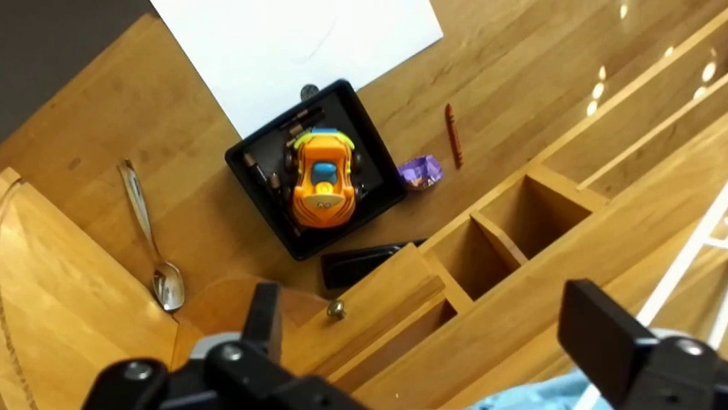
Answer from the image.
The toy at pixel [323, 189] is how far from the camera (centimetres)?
Roughly 62.3 cm from the viewpoint.
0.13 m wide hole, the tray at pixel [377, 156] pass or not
No
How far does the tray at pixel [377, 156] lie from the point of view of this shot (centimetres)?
66.8 cm, roughly.
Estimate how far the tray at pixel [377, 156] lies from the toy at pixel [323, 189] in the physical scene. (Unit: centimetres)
9.4 cm or so.
